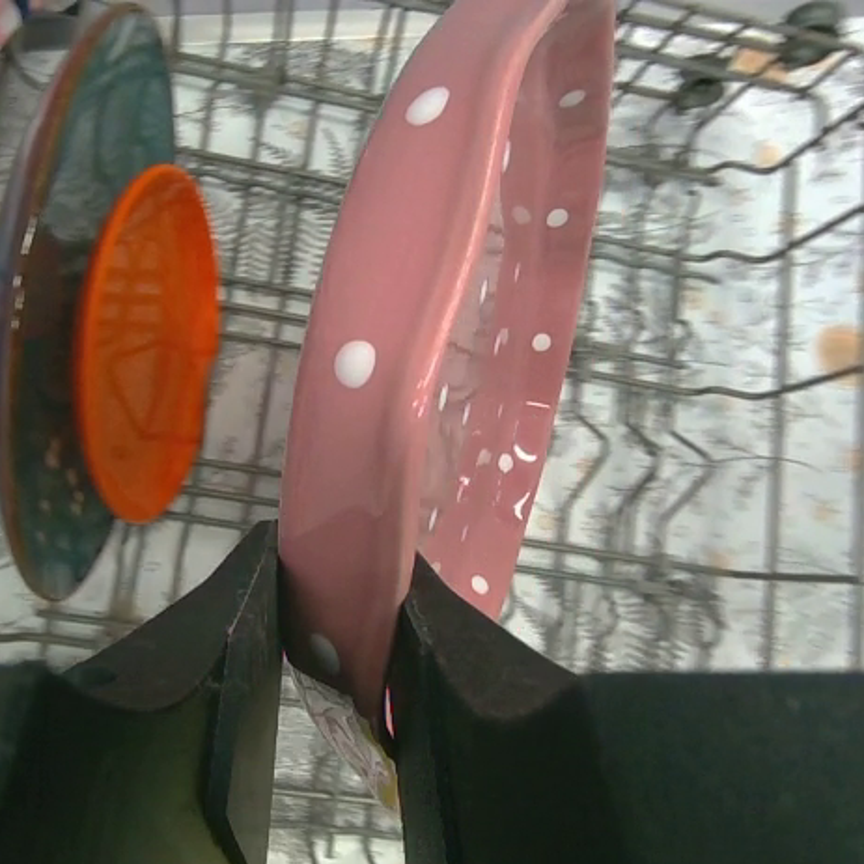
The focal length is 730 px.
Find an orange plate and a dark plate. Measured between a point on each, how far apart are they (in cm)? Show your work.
Orange plate: pixel (148, 336), depth ≈ 31.7 cm
Dark plate: pixel (101, 125), depth ≈ 22.3 cm
Gap in the image plane ≈ 5.1 cm
Depth gap = 31.7 − 22.3 = 9.4 cm
Total distance = √(gap in the image plane² + depth gap²) = √(5.1² + 9.4²) = 10.7 cm
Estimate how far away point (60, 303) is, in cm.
22.1
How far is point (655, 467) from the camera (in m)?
0.423
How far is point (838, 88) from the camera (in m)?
0.486
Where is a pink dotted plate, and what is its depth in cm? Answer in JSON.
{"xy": [433, 364], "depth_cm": 9.9}
